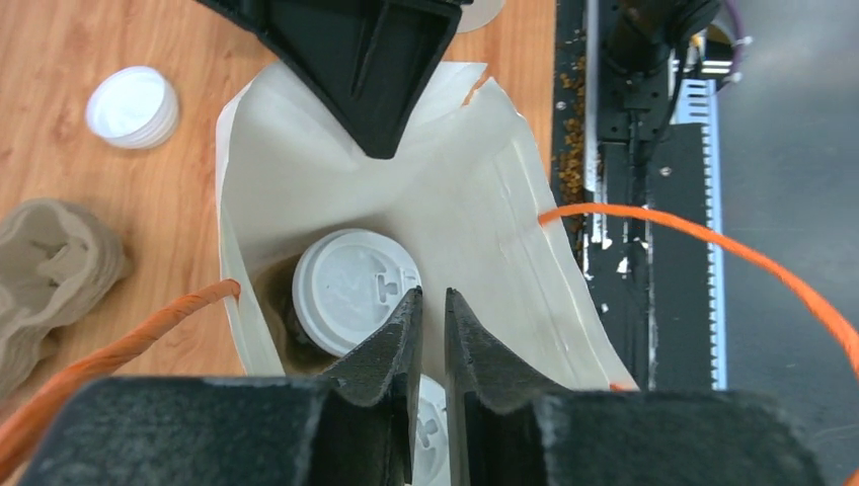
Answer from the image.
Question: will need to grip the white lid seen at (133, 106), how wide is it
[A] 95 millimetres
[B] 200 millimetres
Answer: A

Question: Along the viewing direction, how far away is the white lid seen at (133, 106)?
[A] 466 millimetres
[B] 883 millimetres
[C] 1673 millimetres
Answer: A

